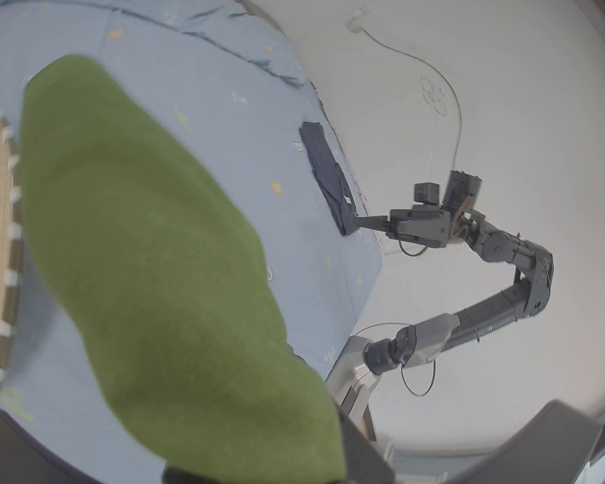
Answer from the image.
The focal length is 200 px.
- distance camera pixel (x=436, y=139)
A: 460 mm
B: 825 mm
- B
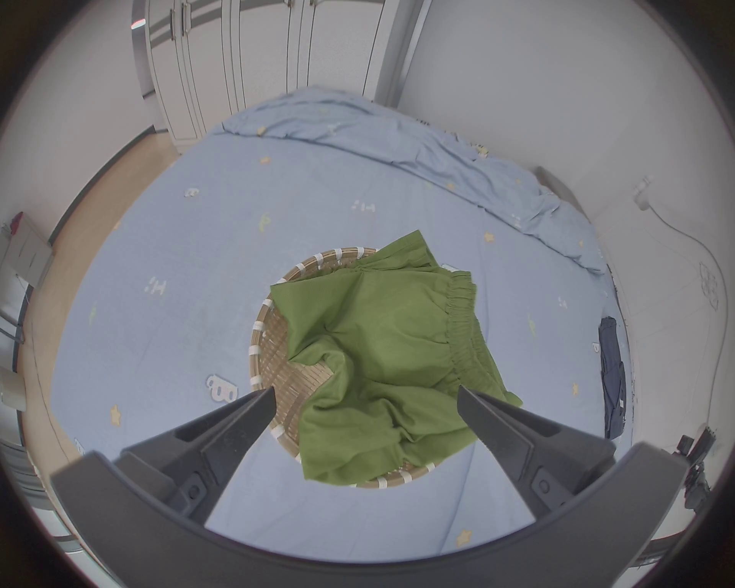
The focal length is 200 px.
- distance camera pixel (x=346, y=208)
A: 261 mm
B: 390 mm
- B
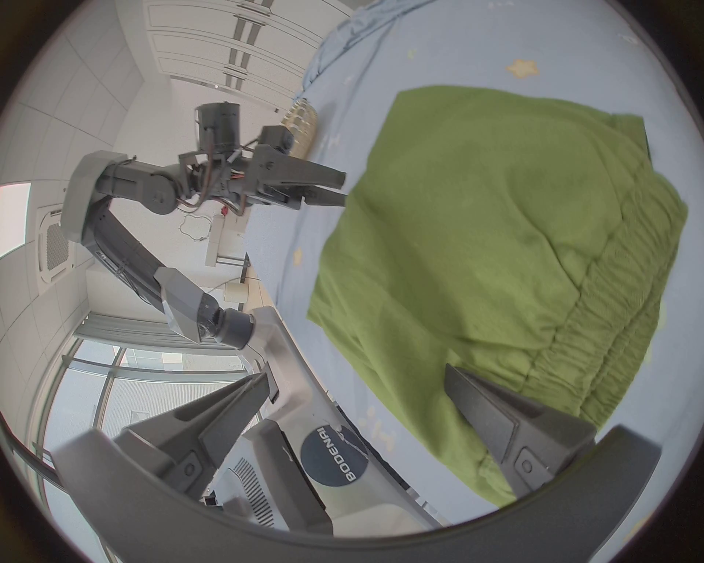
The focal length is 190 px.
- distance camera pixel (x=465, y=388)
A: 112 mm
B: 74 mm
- B
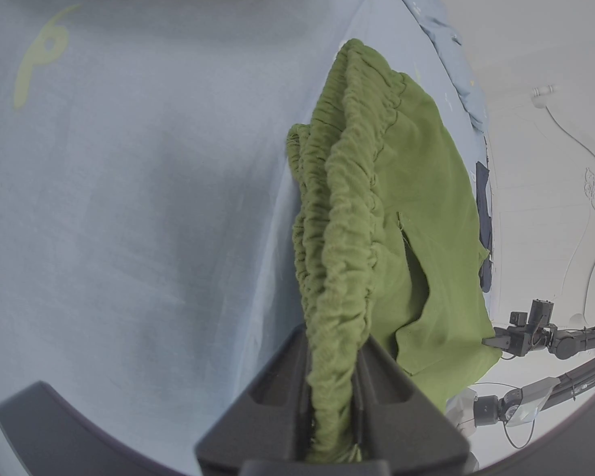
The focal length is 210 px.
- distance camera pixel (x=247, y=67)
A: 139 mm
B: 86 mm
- B
